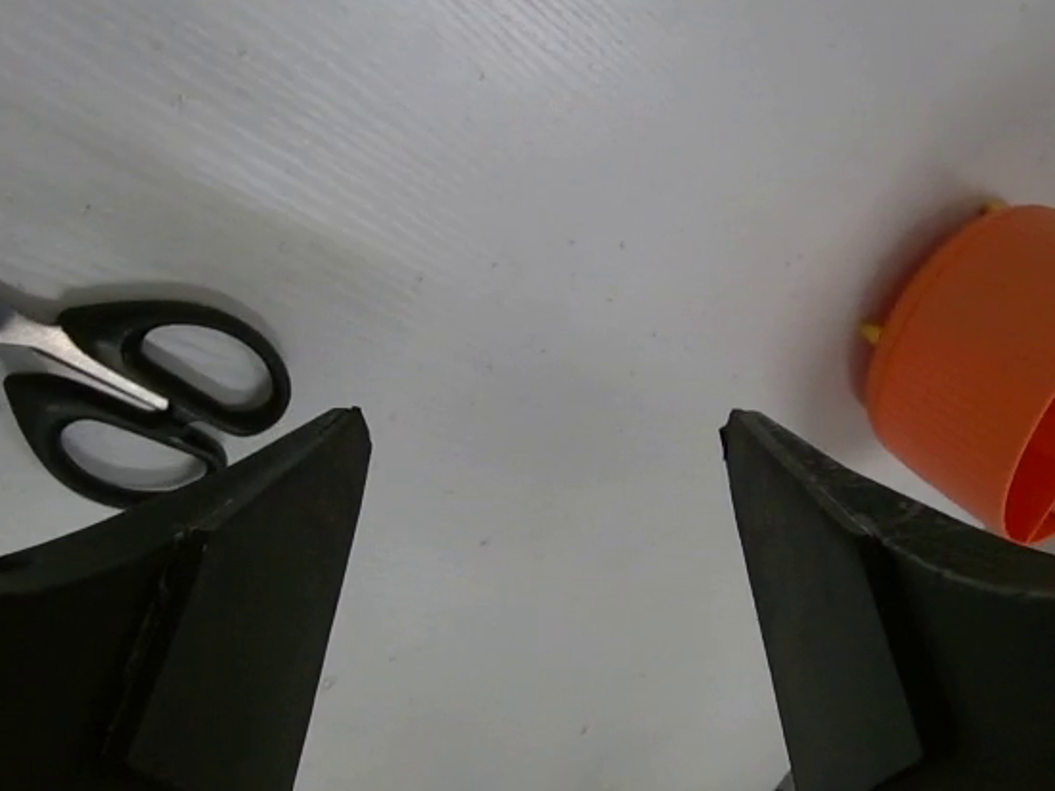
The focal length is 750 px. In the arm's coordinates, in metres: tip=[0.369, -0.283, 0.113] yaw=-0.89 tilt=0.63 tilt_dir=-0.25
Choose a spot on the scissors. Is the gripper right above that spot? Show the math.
Scissors: at (171, 420)
Going straight down, the gripper lands at: (388, 253)
Error right in the image: about -0.068 m
Error up in the image: about -0.033 m
Image right, in the arm's axes = (cos(yaw), sin(yaw)) = (cos(-0.89), sin(-0.89)) = (0.629, -0.777)
Image up, in the arm's axes = (-sin(yaw), cos(yaw)) = (0.777, 0.629)
Move = error right * image right + error up * image up = -0.068 * (0.629, -0.777) + (-0.033) * (0.777, 0.629) = (-0.068, 0.032) m
New position = tip + move = (0.369, -0.283) + (-0.068, 0.032) = (0.301, -0.251) m
Distance to move = sqrt((-0.068)^2 + 0.032^2) = 0.075 m
Lined up (within 0.02 m)? 0.075 >= 0.02, so no
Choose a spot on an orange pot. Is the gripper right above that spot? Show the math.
Orange pot: at (1010, 368)
Going straight down, the gripper lands at: (388, 253)
Error right in the image: about 0.223 m
Error up in the image: about -0.073 m
Image right, in the arm's axes = (cos(yaw), sin(yaw)) = (cos(-0.89), sin(-0.89)) = (0.629, -0.777)
Image up, in the arm's axes = (-sin(yaw), cos(yaw)) = (0.777, 0.629)
Move = error right * image right + error up * image up = 0.223 * (0.629, -0.777) + (-0.073) * (0.777, 0.629) = (0.084, -0.219) m
New position = tip + move = (0.369, -0.283) + (0.084, -0.219) = (0.453, -0.502) m
Distance to move = sqrt(0.084^2 + (-0.219)^2) = 0.235 m
Lined up (within 0.02 m)? 0.235 >= 0.02, so no
